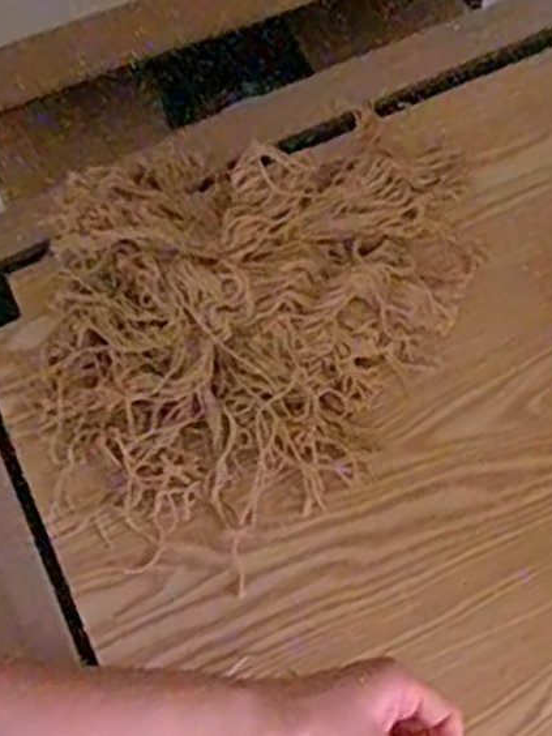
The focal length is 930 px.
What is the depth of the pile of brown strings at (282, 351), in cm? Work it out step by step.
Opposite edges: (246, 152), (243, 592)
True size ≈ 33.1 cm
Size in pixels = √((246 − 243)² + (592 − 152)²) = 440 px
Distance = focal length × true size ÷ size in pixels = 930 × 33.1 ÷ 440 = 70.0 cm
